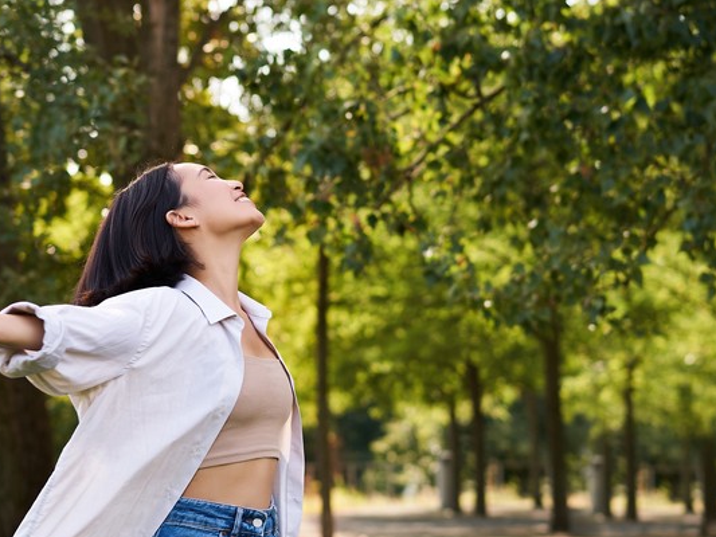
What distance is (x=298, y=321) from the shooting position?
29157 mm

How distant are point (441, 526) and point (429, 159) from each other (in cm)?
2104

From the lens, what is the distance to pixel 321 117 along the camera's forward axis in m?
10.4

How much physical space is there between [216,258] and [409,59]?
749 cm

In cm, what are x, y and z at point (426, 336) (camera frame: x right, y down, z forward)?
(124, 123, 2953)

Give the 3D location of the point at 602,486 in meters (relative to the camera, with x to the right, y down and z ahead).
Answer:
(5.72, 5.12, 38.41)

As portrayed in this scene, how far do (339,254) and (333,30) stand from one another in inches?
87.0

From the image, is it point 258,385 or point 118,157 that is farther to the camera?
point 118,157

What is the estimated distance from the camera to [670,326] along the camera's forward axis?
95.5ft

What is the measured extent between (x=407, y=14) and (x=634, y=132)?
5.76ft

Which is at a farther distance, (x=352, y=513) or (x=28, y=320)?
(x=352, y=513)

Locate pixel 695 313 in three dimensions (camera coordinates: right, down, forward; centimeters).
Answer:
(581, 77, 2830)

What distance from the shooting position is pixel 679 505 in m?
52.9

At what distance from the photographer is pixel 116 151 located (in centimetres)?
1086

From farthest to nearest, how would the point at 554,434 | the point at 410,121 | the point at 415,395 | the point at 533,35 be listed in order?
the point at 415,395 > the point at 554,434 > the point at 410,121 > the point at 533,35

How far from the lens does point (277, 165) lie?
1129 cm

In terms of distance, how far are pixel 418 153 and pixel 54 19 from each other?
281cm

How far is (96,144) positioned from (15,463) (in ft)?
14.6

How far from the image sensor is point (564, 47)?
10.0m

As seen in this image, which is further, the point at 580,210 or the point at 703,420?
the point at 703,420

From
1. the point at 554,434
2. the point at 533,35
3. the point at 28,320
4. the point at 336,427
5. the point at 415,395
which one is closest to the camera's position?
the point at 28,320

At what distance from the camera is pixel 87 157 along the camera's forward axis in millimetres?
11265

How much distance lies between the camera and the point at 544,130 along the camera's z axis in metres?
10.3
